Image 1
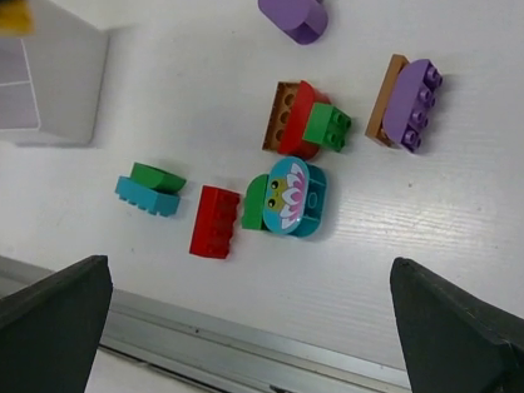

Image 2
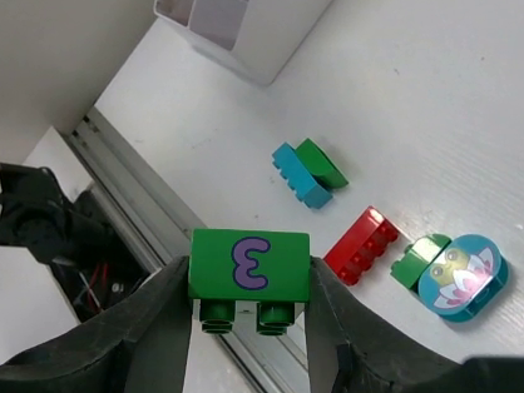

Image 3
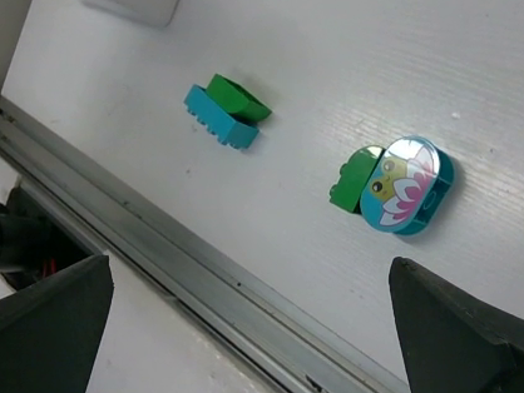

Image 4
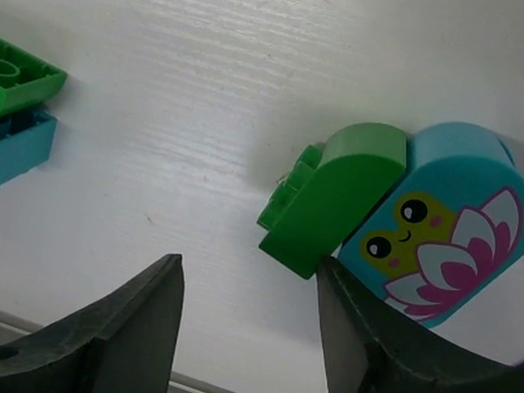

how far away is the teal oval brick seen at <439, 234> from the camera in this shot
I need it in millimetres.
approx. 133 millimetres
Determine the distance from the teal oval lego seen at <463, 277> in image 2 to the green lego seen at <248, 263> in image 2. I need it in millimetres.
approx. 251 millimetres
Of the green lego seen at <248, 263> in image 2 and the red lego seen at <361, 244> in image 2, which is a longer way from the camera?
the red lego
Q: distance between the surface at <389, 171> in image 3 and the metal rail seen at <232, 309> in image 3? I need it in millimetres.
approx. 188 millimetres
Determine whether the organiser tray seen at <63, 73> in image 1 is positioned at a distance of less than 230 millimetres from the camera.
no
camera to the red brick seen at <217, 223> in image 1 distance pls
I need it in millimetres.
approx. 439 millimetres
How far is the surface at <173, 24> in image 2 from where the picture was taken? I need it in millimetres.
approx. 604 millimetres
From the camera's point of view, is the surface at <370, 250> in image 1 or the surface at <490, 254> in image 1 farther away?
the surface at <370, 250> in image 1
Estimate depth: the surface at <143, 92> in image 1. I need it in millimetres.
approx. 560 millimetres
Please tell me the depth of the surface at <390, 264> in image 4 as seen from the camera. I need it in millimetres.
approx. 140 millimetres
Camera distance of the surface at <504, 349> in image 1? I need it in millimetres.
approx. 78 millimetres
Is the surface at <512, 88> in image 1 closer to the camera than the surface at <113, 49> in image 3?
yes
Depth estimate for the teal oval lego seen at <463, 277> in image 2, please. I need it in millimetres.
approx. 331 millimetres
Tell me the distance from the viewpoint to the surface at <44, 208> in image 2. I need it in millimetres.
approx. 509 millimetres
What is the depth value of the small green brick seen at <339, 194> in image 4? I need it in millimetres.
approx. 138 millimetres
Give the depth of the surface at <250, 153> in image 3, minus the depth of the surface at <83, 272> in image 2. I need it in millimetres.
-182 millimetres
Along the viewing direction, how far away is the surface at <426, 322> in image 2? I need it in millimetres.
approx. 364 millimetres
